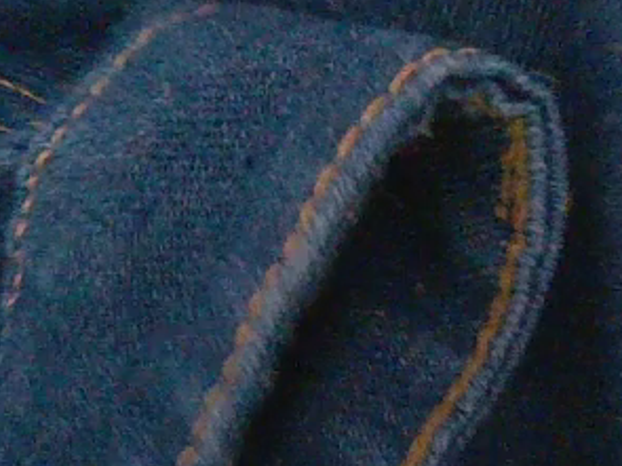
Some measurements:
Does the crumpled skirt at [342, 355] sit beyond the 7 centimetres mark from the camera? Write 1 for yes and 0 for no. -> 1
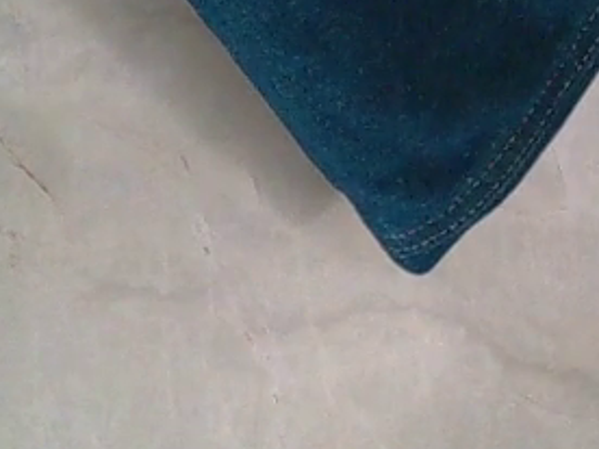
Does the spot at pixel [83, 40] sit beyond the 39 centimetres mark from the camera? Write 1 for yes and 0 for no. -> 0
